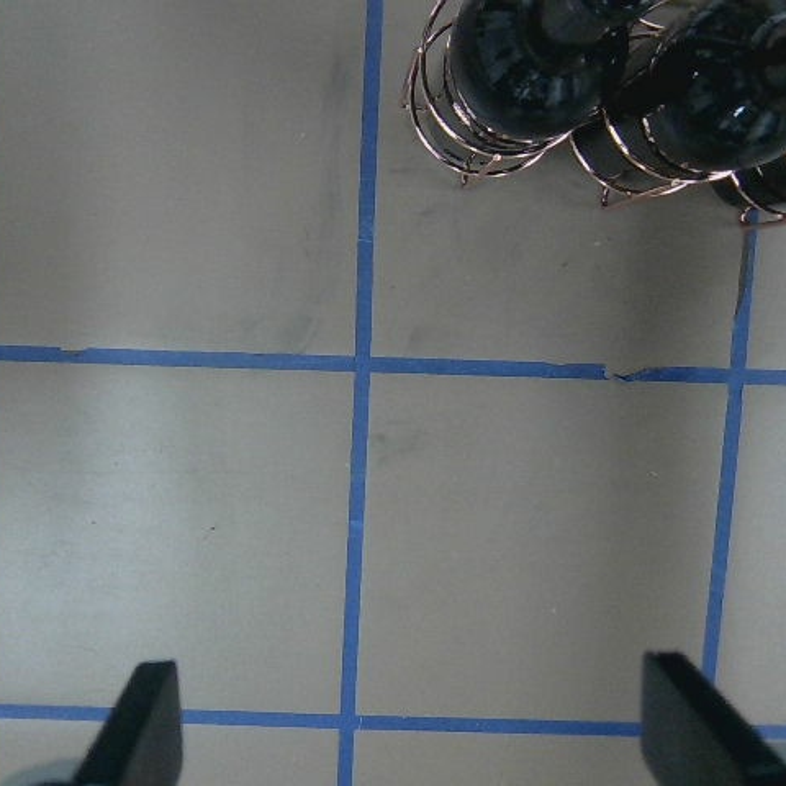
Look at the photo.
<question>Distance between end-effector fingertips and the near-black wine bottle at (533, 64)?
a: 799 millimeters b: 427 millimeters c: 228 millimeters</question>
<answer>c: 228 millimeters</answer>
